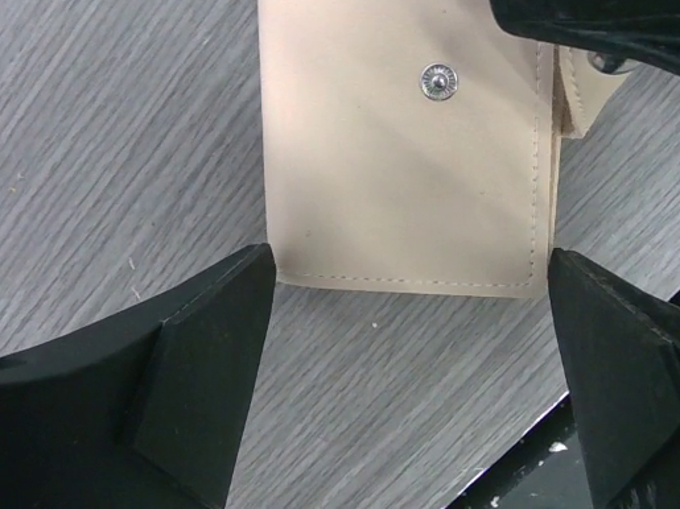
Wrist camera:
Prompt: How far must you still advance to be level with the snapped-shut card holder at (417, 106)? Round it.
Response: Approximately 1 inch

